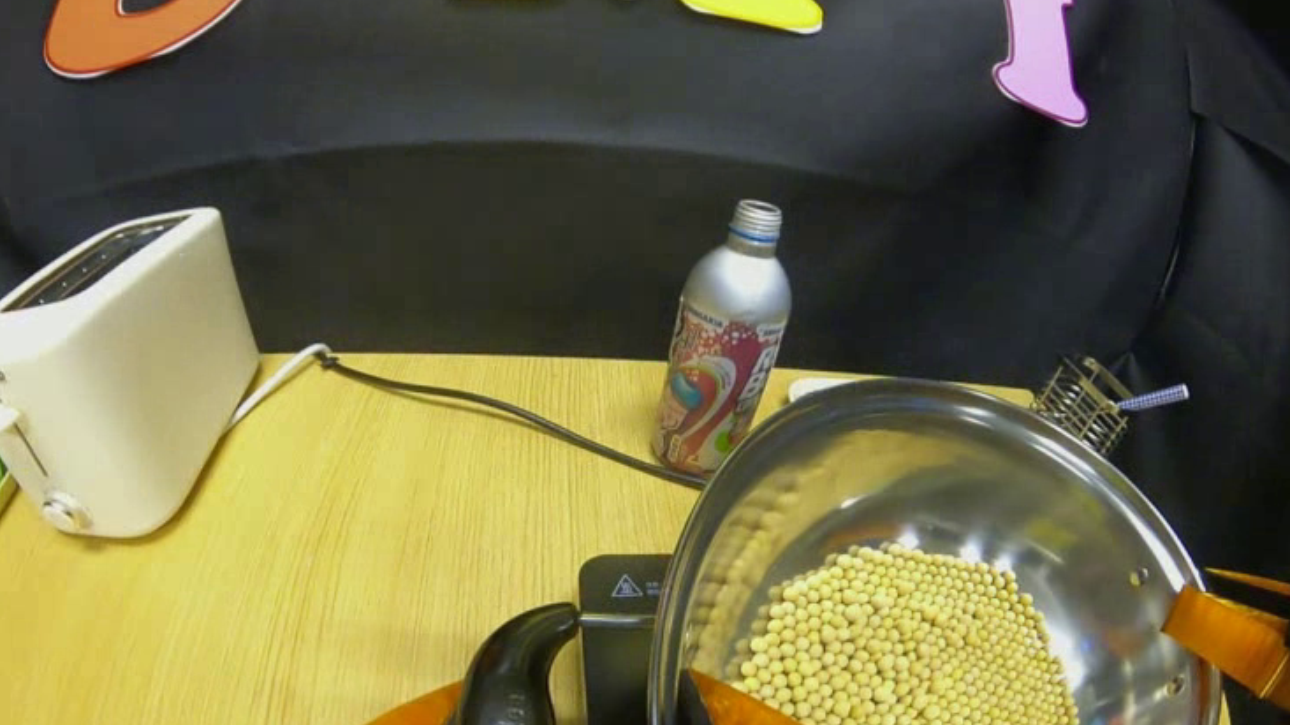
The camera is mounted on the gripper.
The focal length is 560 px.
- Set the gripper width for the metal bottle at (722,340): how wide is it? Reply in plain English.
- Approximately 0.057 m.
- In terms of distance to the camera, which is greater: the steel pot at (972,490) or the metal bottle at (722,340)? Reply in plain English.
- The metal bottle, it's more distant.
